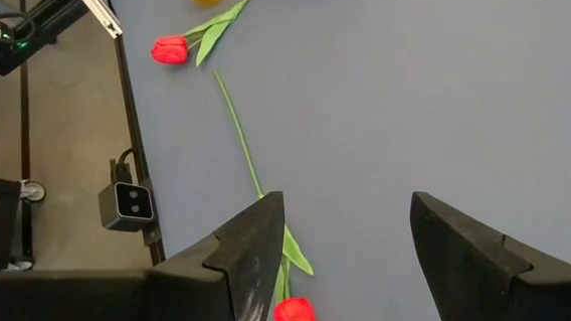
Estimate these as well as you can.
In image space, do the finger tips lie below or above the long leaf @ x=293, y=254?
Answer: above
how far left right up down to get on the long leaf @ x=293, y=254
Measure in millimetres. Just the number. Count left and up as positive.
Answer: [+35, -139]
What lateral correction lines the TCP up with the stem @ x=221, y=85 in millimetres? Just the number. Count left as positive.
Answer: +136
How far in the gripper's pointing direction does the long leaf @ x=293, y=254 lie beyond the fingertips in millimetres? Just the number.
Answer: 153
